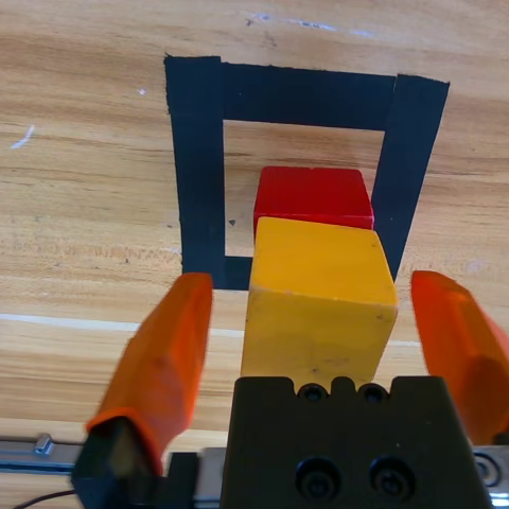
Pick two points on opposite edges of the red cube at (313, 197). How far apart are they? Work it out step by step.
Physical size ≈ 4.0 cm
Endpoints: (255, 198), (368, 197)
Size in pixels = √((368 - 255)² + (198 - 197)²) = 113 px
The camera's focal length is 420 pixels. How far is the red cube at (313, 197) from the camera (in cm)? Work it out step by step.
Depth = focal length × physical size / size in pixels = 420 × 4.0 / 113 = 14.9 cm
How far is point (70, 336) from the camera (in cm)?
22.3
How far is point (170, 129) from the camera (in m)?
0.160
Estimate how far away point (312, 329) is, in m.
0.114
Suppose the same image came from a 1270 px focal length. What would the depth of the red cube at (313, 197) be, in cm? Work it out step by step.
Depth = focal length × physical size / size in pixels = 1270 × 4.0 / 113 = 45.0 cm
